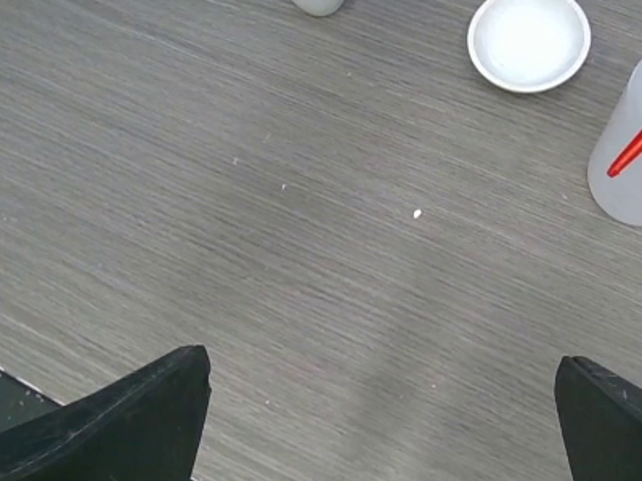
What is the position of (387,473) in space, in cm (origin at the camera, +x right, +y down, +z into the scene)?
(3.6, 12.5, 32.6)

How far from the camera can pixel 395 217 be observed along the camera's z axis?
0.358 meters

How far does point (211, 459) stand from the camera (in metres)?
0.350

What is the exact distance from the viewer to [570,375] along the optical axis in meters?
0.133

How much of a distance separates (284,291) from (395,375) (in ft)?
0.262

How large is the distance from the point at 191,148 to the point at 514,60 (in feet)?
0.645

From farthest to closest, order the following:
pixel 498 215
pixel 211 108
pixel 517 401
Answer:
pixel 211 108
pixel 498 215
pixel 517 401

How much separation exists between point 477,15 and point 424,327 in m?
0.175

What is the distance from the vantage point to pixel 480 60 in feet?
1.136

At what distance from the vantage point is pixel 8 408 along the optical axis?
0.385m

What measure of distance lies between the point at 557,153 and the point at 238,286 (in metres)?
0.197

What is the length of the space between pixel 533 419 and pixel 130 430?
258 mm

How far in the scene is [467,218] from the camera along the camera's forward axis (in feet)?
1.141

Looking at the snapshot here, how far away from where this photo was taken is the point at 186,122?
40.2 centimetres

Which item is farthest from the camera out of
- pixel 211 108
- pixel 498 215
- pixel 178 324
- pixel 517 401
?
pixel 211 108

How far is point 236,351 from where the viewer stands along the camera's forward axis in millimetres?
361

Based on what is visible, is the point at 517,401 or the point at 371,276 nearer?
the point at 517,401

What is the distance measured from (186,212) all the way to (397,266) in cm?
13.1

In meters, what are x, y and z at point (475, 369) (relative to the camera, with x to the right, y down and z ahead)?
(0.083, 0.069, 0.328)

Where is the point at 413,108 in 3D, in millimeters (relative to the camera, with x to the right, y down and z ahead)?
(55, -77, 371)

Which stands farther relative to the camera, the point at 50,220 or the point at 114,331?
the point at 50,220

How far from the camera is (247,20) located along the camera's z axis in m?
0.409
